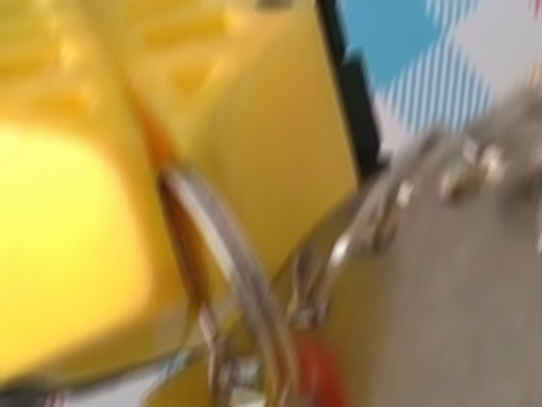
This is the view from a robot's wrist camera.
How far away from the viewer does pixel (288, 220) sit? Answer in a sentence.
I'd estimate 81mm.
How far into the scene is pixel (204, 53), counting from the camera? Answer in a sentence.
Pixel (204, 53) sits about 82mm away.
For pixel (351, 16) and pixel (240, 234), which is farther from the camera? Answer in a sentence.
Pixel (351, 16) is further away.
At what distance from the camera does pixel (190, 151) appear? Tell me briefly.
About 67mm from the camera.
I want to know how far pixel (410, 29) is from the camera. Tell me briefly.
Roughly 778mm from the viewpoint.
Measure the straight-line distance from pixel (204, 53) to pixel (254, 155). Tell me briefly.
Around 13mm.
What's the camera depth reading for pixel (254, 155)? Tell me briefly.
Looks like 76mm.
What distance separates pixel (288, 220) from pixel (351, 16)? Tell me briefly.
Approximately 713mm.
